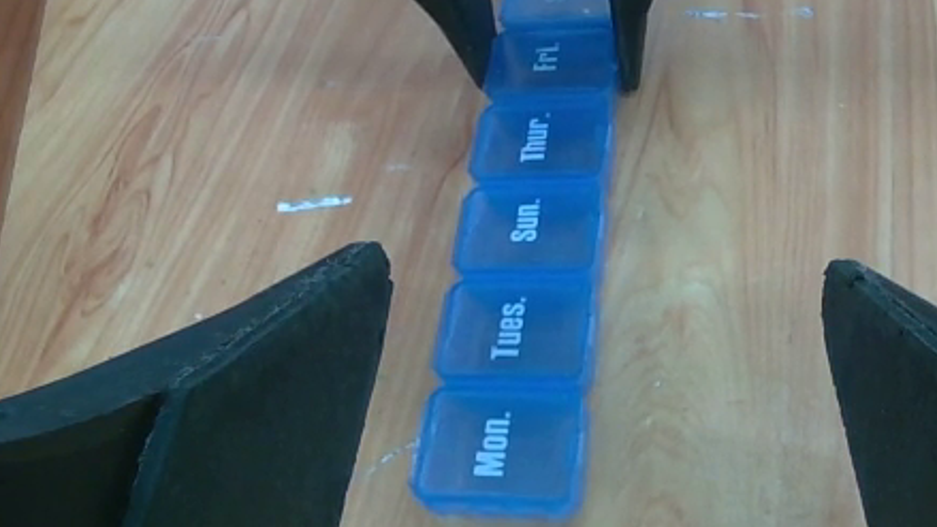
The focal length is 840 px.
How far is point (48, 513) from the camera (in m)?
0.062
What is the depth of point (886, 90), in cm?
24.8
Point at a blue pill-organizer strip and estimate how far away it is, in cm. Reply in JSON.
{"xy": [504, 427], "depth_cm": 19.5}
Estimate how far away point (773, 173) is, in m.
0.241
